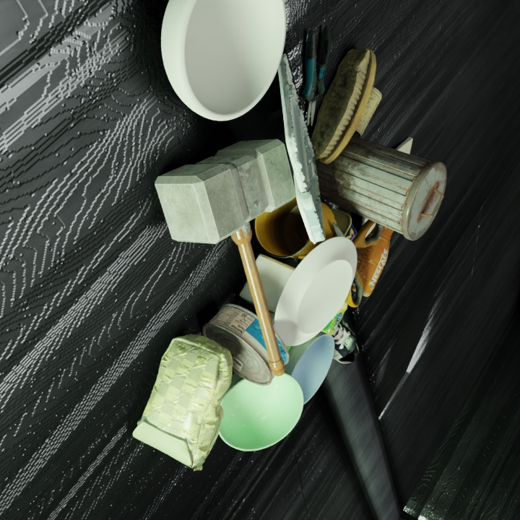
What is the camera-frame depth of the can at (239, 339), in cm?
98.5
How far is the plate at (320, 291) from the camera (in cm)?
101.3
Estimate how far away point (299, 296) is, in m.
1.037
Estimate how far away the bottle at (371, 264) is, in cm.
121.2
